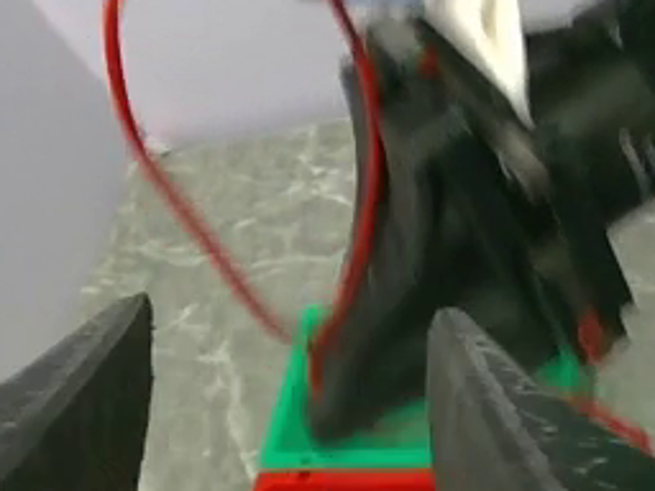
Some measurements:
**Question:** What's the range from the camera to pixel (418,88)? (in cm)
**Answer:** 25.1 centimeters

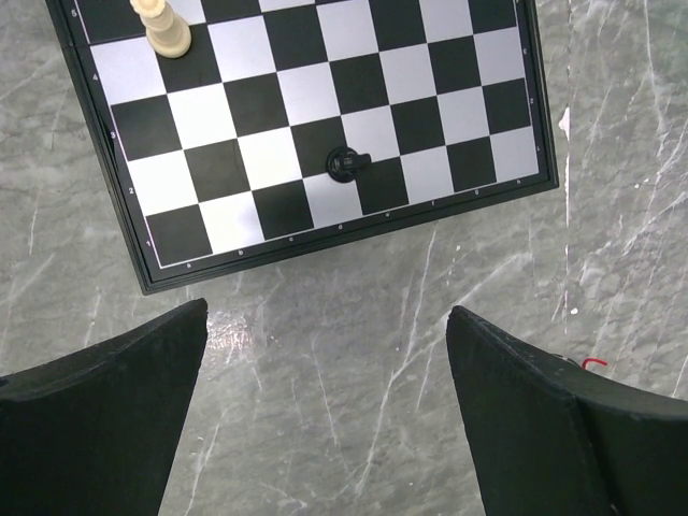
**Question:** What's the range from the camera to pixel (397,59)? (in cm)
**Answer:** 28.8 centimeters

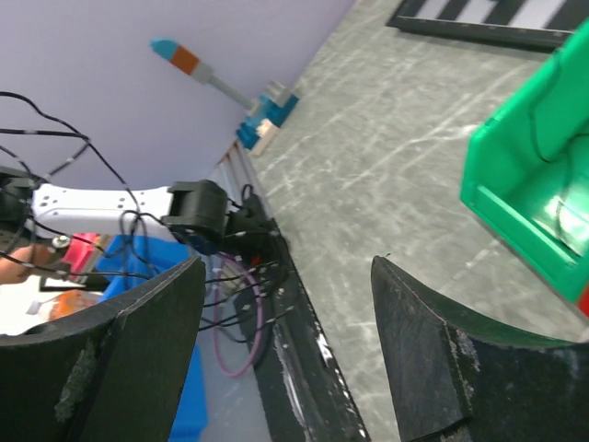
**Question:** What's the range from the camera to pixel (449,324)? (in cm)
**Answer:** 7.8 centimeters

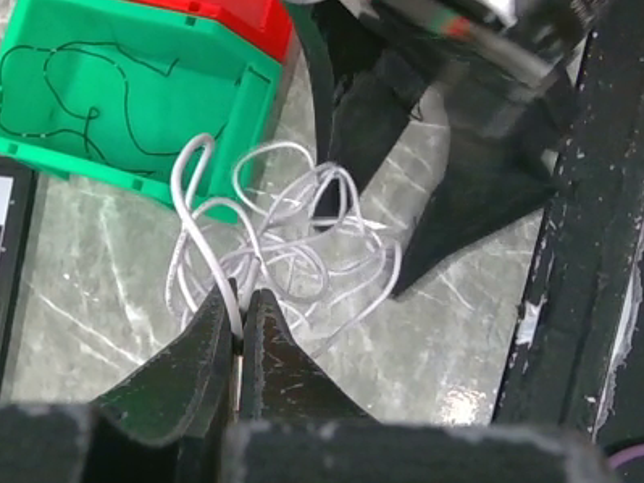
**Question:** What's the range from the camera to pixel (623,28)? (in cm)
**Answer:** 46.9 centimeters

